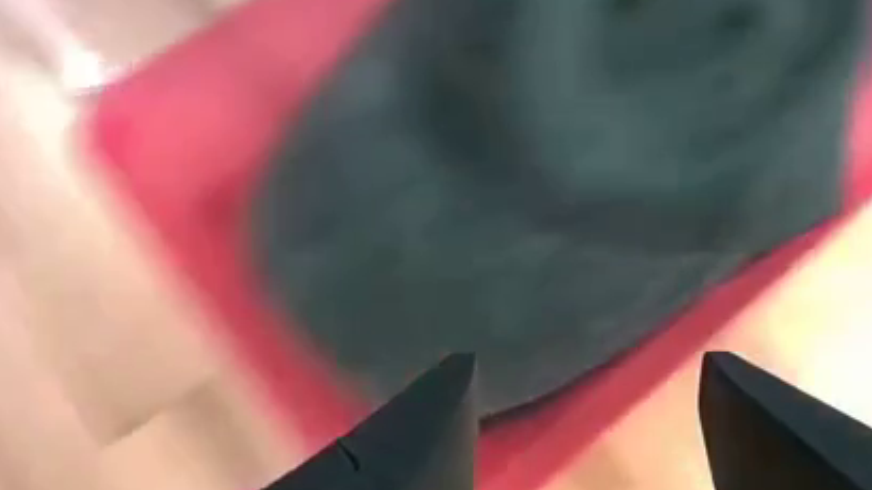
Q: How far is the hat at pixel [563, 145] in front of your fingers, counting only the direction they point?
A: About 0.110 meters.
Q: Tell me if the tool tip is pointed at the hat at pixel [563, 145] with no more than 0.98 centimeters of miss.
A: no
